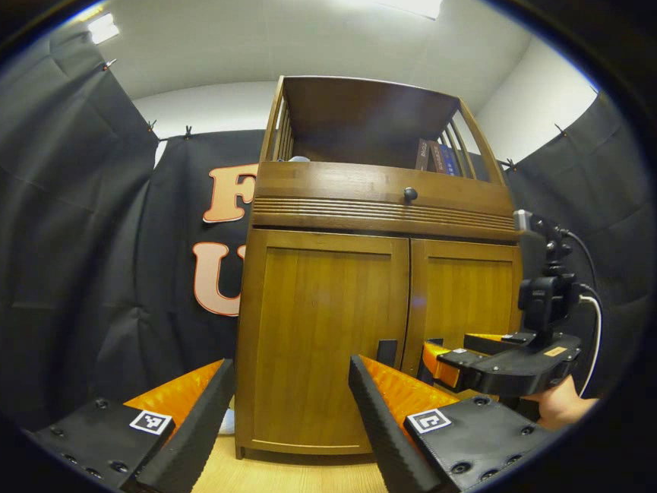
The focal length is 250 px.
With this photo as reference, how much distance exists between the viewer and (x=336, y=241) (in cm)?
39.5

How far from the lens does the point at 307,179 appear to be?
16.85 inches

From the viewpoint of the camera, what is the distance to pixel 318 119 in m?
0.75

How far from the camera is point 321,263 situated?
388mm

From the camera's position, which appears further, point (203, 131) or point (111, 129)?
point (203, 131)

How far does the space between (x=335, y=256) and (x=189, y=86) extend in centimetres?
297.7

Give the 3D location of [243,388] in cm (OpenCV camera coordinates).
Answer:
(-13.4, 27.4, 32.6)

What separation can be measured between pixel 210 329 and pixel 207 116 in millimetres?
2102

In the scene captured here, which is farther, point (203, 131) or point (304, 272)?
point (203, 131)

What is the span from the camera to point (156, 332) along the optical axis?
742 mm

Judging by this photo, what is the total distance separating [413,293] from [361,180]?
9.64 inches

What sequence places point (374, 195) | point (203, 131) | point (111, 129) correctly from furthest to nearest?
1. point (203, 131)
2. point (111, 129)
3. point (374, 195)

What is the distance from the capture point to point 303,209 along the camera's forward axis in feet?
1.34

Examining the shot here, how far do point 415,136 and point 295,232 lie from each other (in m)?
0.71

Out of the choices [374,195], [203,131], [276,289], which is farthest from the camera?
[203,131]

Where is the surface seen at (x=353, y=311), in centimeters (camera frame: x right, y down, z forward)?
(4.2, 11.8, 37.5)

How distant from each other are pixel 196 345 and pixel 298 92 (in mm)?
1129

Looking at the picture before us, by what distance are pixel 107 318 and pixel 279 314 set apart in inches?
29.69

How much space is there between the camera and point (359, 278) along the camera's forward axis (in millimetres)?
388

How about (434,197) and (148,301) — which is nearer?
(434,197)

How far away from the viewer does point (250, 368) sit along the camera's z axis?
0.34m

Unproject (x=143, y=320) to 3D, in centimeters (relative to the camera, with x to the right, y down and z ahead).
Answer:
(-71.3, 33.7, 70.8)

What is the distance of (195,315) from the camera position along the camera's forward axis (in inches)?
32.37
